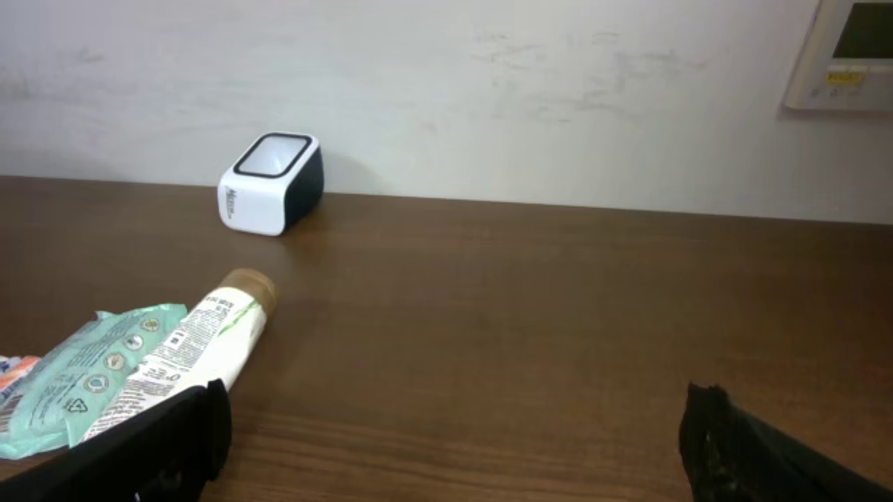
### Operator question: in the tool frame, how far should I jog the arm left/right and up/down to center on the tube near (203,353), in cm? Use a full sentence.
The in-plane displacement from the gripper axis to the tube near (203,353) amounts to 16.2 cm left and 11.8 cm down.

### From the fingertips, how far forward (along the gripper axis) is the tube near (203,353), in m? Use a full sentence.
The gripper's remaining advance to be level with the tube near (203,353) is 0.174 m.

